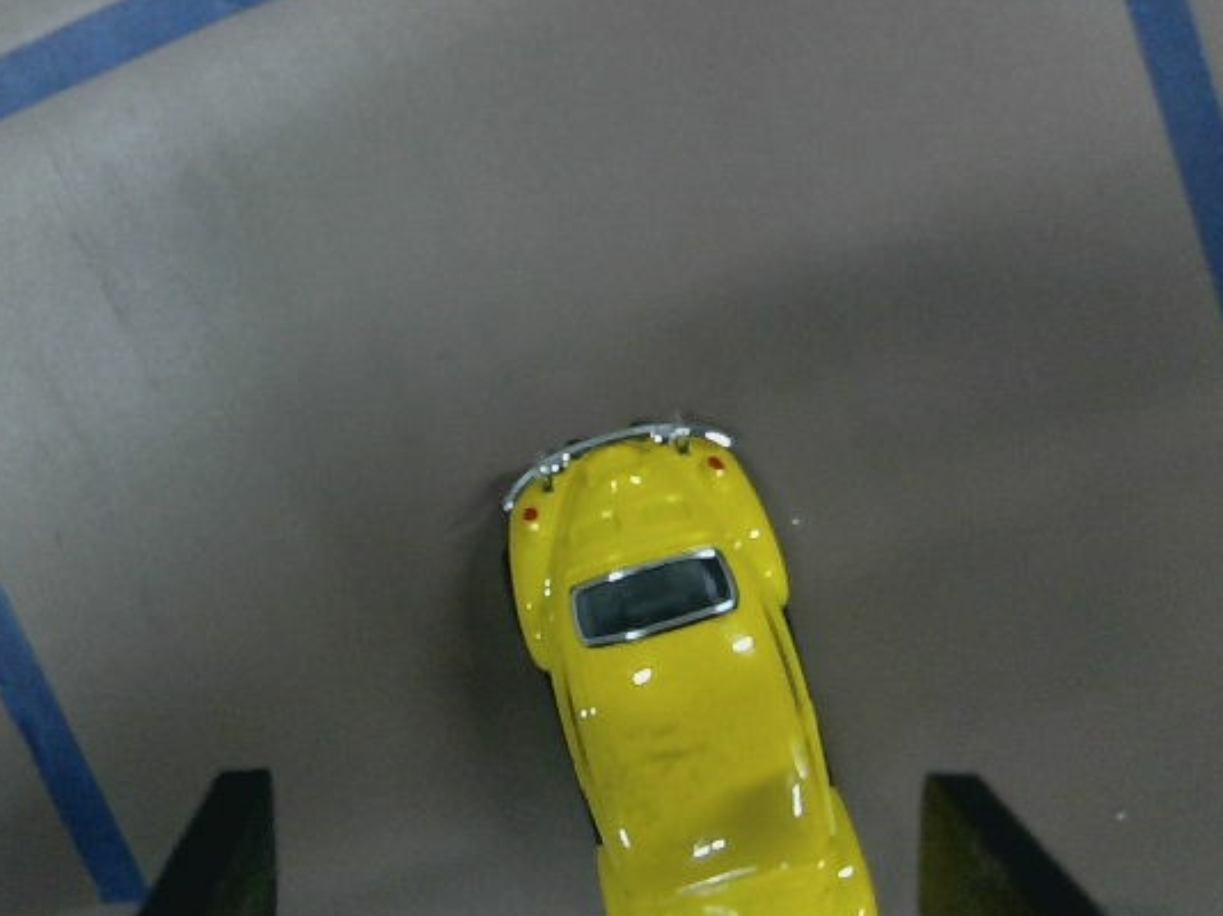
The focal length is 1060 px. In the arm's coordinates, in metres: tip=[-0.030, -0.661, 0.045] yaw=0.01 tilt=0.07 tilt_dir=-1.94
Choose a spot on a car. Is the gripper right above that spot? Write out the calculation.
Car: at (649, 580)
Going straight down, the gripper lands at: (583, 758)
Gap right in the image ~ 0.011 m
Gap up in the image ~ 0.029 m
Image right, in the arm's axes = (cos(yaw), sin(yaw)) = (cos(0.01), sin(0.01)) = (1.000, 0.010)
Image up, in the arm's axes = (-sin(yaw), cos(yaw)) = (-0.010, 1.000)
Move = gap right * image right + gap up * image up = 0.011 * (1.000, 0.010) + 0.029 * (-0.010, 1.000) = (0.011, 0.029) m
Goal = tip + move = (-0.030, -0.661) + (0.011, 0.029) = (-0.019, -0.632) m
Distance to move = sqrt(0.011**2 + 0.029**2) = 0.031 m
Lined up (within 0.02 m)? 0.031 >= 0.02, so no
